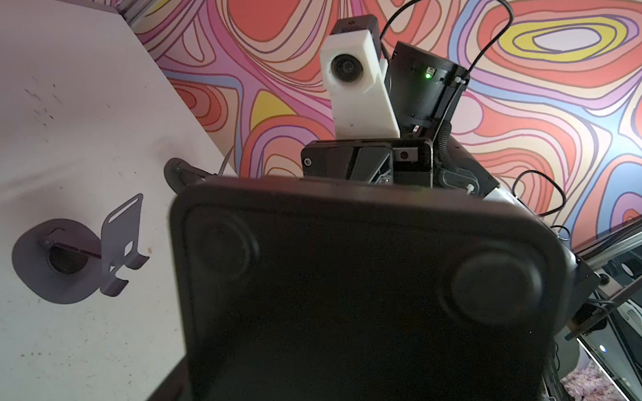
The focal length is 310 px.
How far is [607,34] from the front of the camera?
583 millimetres

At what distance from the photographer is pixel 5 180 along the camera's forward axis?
1.034 feet

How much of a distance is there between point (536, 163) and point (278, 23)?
0.641 m

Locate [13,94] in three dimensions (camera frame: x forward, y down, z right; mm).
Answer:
(359, -117, -358)

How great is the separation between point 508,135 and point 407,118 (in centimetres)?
50.8

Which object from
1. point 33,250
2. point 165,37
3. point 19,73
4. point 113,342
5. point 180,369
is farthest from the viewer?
point 165,37

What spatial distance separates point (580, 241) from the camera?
0.742 meters

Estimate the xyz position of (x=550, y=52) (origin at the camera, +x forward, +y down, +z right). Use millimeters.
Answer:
(606, -282, 466)

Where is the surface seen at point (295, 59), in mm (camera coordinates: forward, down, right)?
(668, -293, -57)

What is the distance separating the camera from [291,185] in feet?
0.207

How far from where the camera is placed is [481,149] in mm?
694

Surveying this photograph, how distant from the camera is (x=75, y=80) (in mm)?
446

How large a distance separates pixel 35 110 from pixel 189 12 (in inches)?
16.21

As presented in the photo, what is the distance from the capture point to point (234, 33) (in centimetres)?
66.6

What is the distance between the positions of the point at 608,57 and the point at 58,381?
954 mm

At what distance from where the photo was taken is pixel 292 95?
695 mm

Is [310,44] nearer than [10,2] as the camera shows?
No

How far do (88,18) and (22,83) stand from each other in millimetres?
231

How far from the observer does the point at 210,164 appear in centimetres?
64.4

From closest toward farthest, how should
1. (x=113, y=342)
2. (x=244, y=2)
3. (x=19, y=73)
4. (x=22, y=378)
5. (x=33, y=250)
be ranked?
(x=22, y=378), (x=33, y=250), (x=113, y=342), (x=19, y=73), (x=244, y=2)

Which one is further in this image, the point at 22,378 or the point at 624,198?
the point at 624,198

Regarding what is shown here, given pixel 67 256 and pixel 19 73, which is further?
pixel 19 73

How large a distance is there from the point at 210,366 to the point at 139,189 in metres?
0.456
